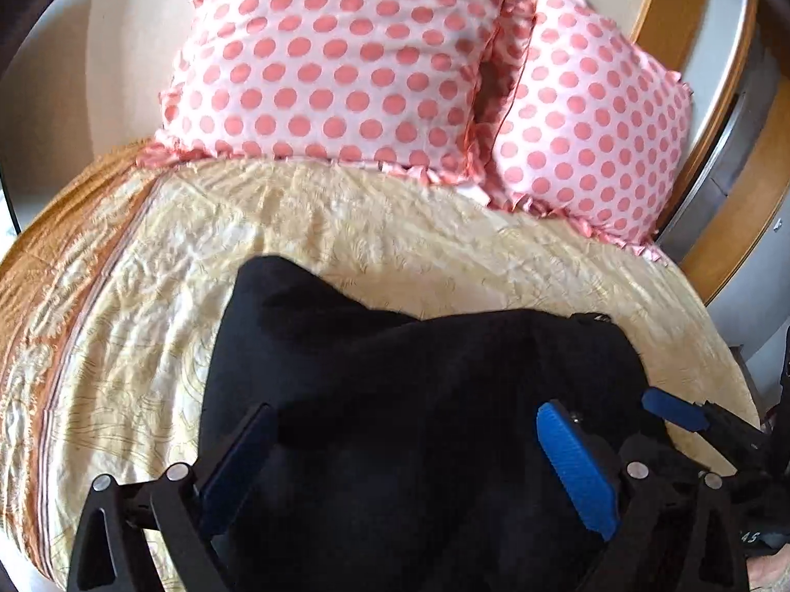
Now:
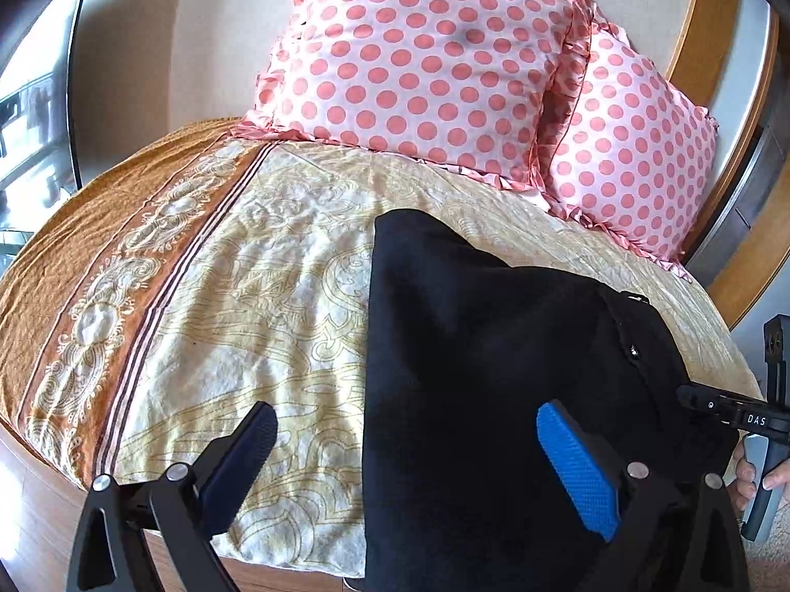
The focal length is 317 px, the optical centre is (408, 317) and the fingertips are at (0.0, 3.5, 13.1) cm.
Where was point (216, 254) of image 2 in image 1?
[91, 339]
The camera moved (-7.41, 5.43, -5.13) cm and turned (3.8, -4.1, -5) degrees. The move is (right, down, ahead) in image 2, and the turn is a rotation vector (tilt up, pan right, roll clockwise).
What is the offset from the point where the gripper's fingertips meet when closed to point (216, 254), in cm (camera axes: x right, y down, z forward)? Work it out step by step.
In image 1: (91, 339)
Lens distortion: too large to triangulate
Estimated depth ≈ 20.9 cm
Right of the camera ≈ -14.8 cm
Down from the camera ≈ -4.8 cm
Offset = (right, down, depth) - fingertips = (-14.8, -4.8, 20.9) - (0.0, 3.5, 13.1) = (-14.8, -8.3, 7.8) cm
Would the fingertips close on that exact spot? no
